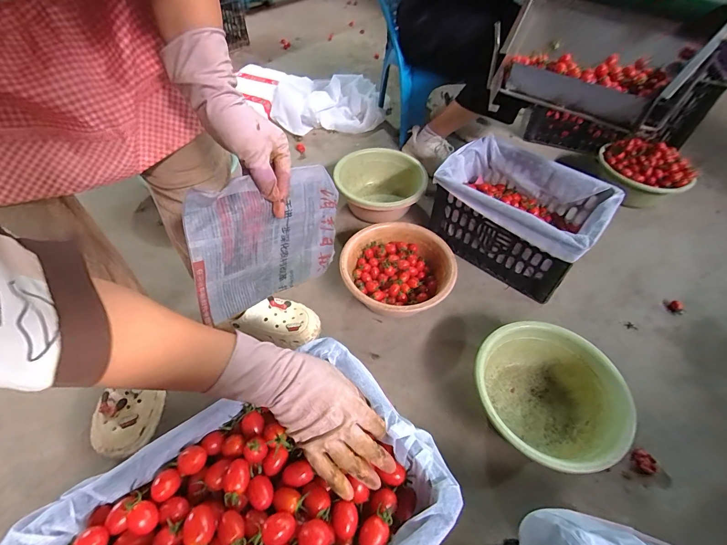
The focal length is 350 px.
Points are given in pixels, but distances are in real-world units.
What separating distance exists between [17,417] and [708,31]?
1.698m

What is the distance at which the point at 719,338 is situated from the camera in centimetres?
82.3

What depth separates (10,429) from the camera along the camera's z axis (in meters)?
0.641

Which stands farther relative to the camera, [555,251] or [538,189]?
[538,189]

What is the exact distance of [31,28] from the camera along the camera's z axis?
0.343 m

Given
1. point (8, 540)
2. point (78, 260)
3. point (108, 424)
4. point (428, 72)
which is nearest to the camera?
point (78, 260)

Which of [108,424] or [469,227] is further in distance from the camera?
[469,227]

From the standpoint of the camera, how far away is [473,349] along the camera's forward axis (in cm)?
76.9

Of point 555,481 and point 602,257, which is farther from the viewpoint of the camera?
point 602,257

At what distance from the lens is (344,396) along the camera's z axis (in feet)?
1.192

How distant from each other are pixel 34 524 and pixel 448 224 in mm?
893

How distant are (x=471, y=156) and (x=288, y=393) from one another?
0.842 meters

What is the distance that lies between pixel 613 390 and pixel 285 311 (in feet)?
2.157

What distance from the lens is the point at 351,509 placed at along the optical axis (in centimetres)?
35.8

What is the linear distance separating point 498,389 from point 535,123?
118.9 cm

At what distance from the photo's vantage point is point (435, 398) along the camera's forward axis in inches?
28.25

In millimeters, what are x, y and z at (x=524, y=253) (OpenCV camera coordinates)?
(384, -45, 824)

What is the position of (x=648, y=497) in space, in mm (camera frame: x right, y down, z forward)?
(492, 389, 597)

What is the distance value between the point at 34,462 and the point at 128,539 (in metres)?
0.447

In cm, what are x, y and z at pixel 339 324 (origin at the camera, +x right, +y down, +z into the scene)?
(-5.9, 12.4, 83.1)

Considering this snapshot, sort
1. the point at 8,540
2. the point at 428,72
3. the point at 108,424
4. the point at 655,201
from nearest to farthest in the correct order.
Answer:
the point at 8,540 < the point at 108,424 < the point at 655,201 < the point at 428,72

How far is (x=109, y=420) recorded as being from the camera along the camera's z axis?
0.611m

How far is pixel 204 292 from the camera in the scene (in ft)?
1.359
